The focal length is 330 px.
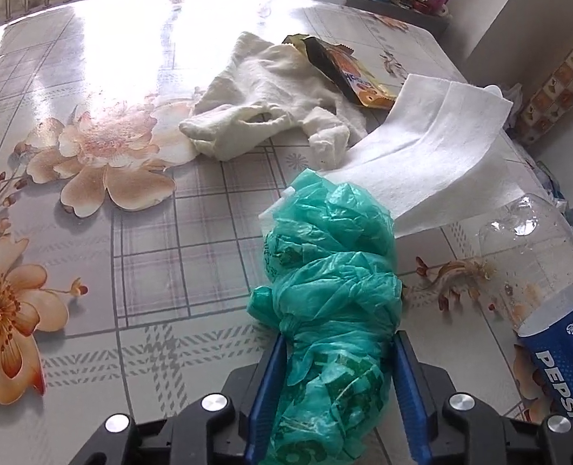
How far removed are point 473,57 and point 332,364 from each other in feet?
4.980

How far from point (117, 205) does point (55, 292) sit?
5.6 centimetres

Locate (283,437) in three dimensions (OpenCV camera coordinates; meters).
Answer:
(-0.003, 0.059, 0.084)

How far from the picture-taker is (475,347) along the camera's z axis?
160mm

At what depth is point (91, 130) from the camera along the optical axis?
185 mm

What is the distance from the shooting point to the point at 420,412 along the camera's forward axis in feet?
0.222

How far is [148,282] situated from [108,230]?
0.122ft

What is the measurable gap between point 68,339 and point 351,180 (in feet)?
0.528

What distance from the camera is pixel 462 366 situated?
15.1 centimetres

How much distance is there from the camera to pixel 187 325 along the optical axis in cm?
13.5

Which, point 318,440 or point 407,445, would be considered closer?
point 318,440

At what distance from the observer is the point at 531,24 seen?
95.4 centimetres

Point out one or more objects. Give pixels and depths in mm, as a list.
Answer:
- green plastic bag (332, 327): 109 mm

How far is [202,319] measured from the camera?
139mm

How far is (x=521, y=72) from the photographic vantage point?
1.213m

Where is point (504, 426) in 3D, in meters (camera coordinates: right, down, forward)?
(0.049, 0.045, 0.055)

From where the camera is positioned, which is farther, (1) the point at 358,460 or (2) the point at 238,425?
(1) the point at 358,460

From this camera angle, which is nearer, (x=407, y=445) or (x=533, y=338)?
(x=407, y=445)
